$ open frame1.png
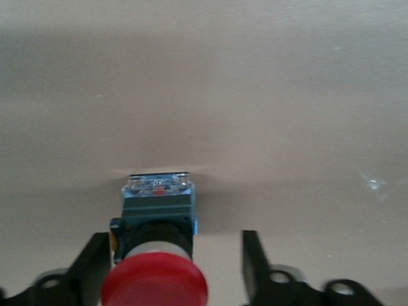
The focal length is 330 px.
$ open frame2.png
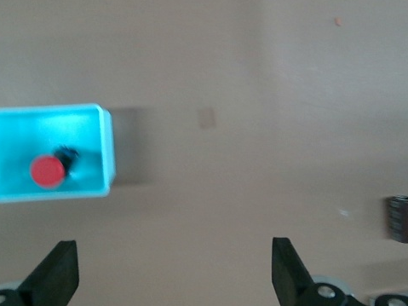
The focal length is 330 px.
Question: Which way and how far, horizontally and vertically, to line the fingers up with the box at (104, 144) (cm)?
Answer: left by 10.4cm and up by 1.4cm

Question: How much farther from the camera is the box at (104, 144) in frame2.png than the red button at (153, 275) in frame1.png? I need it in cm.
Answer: 29.2cm

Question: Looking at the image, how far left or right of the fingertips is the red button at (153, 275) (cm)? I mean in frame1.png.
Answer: left by 0.4cm

